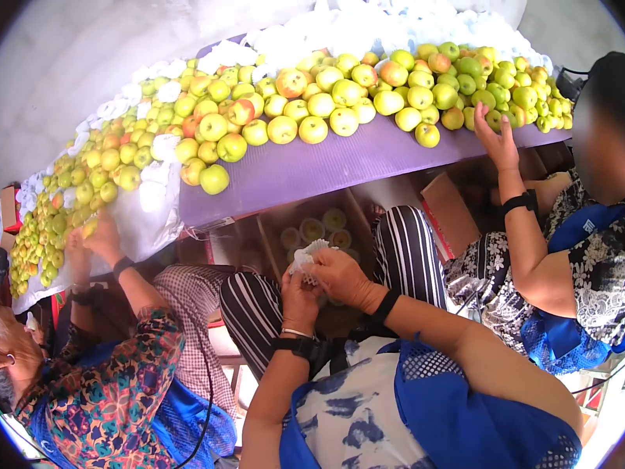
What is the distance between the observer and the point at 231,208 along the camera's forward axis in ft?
1.581

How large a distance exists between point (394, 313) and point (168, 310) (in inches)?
16.17

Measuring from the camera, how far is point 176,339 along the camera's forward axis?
1.116 feet

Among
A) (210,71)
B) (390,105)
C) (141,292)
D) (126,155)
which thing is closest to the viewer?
(141,292)

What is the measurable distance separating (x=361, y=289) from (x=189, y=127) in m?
0.572

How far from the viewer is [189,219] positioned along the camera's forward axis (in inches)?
19.00

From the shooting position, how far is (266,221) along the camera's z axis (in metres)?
0.713

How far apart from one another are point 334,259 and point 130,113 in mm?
962

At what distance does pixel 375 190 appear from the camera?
921 millimetres

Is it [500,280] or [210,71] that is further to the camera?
[210,71]

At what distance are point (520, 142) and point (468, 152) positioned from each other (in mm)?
235

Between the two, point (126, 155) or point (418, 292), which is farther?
point (126, 155)

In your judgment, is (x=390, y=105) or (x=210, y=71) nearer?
(x=390, y=105)

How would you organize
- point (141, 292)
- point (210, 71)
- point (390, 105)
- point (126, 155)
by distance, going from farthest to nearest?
point (210, 71), point (126, 155), point (390, 105), point (141, 292)

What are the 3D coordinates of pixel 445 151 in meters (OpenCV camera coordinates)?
(0.314, -0.195, 0.479)

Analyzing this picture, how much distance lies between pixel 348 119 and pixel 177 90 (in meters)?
0.559

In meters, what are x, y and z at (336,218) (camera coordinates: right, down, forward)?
(0.084, -0.058, 0.853)

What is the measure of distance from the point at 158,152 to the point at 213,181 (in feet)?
0.737

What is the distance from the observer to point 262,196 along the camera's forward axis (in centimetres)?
49.2

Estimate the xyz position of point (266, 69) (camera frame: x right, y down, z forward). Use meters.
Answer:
(-0.136, -0.475, 0.565)

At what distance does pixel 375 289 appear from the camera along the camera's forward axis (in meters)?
0.394

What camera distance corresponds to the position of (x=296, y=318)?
1.323ft

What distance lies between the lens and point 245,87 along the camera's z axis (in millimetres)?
541
